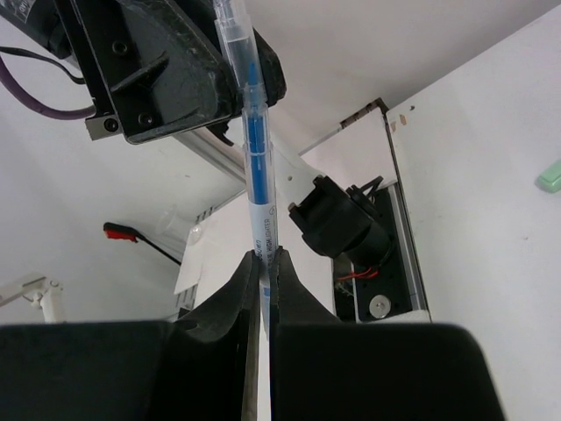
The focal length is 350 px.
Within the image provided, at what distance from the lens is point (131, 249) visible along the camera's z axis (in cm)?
114.8

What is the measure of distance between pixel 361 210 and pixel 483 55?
0.358 metres

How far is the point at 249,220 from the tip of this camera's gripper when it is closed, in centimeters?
63.6

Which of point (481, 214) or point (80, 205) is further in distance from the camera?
point (80, 205)

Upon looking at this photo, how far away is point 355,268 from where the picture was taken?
49.0 centimetres

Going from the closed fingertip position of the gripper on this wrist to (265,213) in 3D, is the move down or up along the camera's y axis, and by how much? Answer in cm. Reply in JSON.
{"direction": "up", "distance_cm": 1.9}

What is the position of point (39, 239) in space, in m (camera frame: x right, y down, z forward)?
(-0.781, 0.084, 1.104)

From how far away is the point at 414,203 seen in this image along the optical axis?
0.484 m

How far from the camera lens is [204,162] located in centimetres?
83.8

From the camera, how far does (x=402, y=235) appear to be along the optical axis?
463 millimetres

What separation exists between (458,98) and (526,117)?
0.116m

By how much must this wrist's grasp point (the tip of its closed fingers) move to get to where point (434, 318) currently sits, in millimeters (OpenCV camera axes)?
(175, 99, 234)

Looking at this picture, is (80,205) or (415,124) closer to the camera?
(415,124)

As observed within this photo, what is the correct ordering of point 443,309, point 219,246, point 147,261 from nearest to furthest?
1. point 443,309
2. point 219,246
3. point 147,261

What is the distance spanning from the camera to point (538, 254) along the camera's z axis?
0.342 m

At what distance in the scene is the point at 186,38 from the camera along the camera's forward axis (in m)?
0.099

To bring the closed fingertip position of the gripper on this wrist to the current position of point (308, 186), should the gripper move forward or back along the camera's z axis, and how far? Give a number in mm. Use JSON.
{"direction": "forward", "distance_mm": 267}

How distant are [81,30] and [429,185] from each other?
44.4cm

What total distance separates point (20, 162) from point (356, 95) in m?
0.831

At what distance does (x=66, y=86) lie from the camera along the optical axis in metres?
0.689

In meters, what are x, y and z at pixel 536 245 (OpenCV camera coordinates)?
(0.258, 0.033, 0.347)

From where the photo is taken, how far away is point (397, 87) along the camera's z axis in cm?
63.5

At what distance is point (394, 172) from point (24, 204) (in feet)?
3.331

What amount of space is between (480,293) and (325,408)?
1.307ft

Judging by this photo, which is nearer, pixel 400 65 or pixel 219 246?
pixel 400 65

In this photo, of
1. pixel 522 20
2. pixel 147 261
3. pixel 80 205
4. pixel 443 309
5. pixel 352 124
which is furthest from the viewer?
pixel 147 261

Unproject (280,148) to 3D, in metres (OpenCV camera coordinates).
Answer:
(-0.003, -0.083, 0.449)
